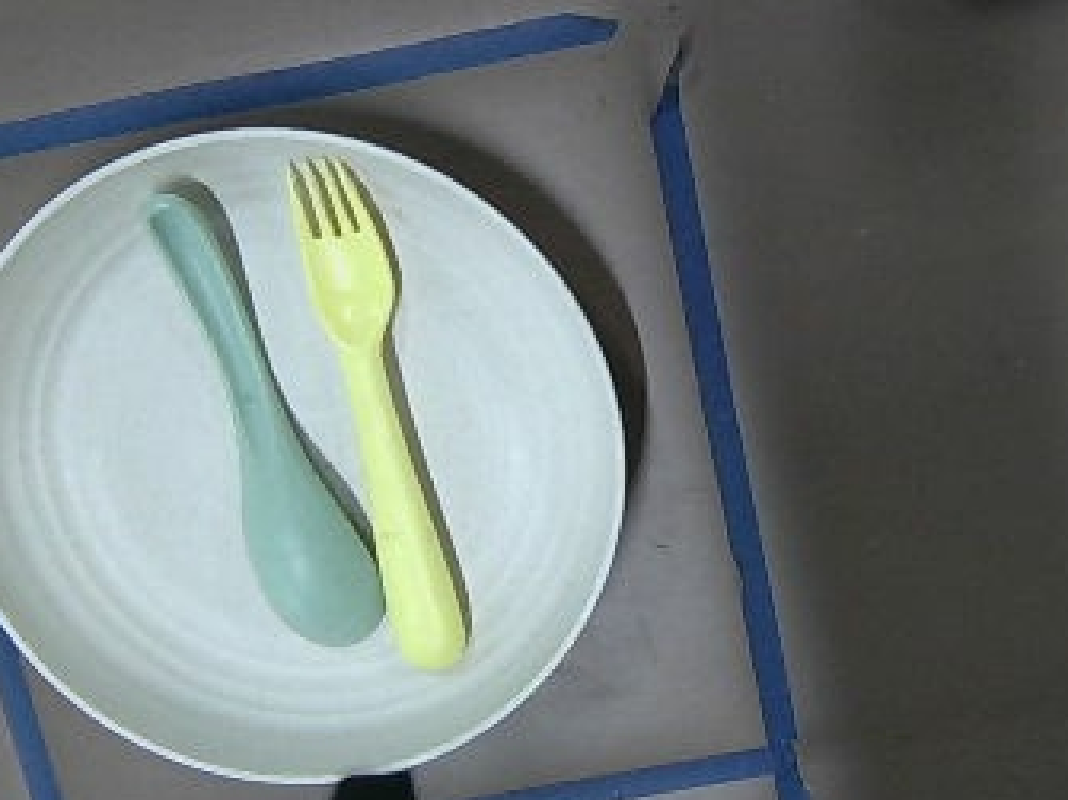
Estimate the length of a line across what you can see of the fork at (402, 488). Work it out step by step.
Physical size ≈ 16.2 cm
Endpoints: (324, 159), (445, 668)
Apparent size = √((445 − 324)² + (668 − 159)²) = 523 px
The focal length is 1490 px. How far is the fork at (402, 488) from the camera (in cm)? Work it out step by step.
Distance from the camera = focal length × physical size ÷ apparent size = 1490 × 16.2 ÷ 523 = 46.2 cm
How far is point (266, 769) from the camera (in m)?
0.484
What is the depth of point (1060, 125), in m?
0.444
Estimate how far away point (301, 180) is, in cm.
43.6
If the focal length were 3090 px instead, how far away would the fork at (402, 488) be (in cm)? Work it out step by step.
Distance from the camera = focal length × physical size ÷ apparent size = 3090 × 16.2 ÷ 523 = 95.7 cm
